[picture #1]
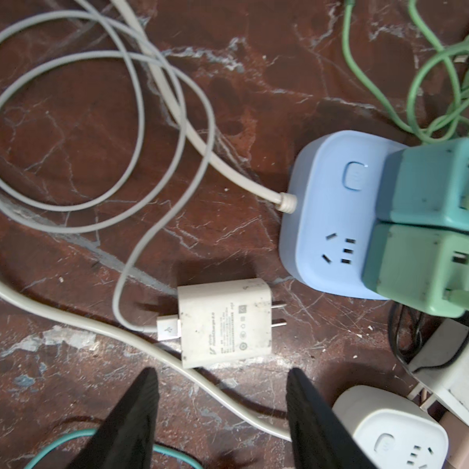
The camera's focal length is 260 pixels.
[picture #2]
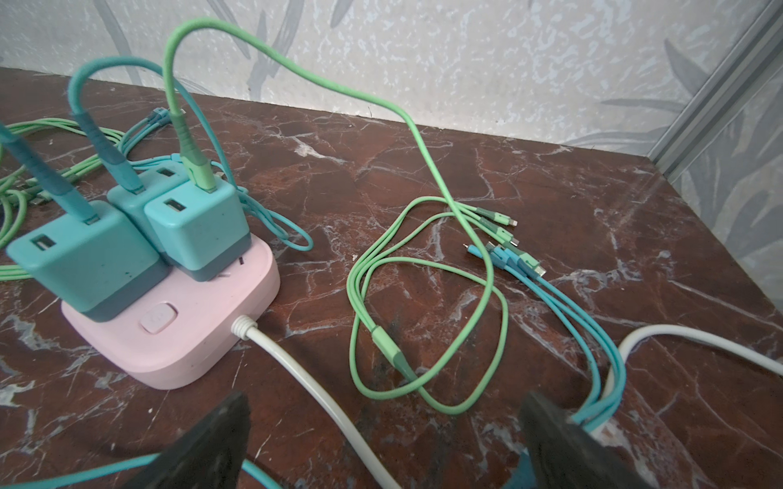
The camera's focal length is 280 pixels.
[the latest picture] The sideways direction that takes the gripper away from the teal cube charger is right.
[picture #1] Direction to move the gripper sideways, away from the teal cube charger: left.
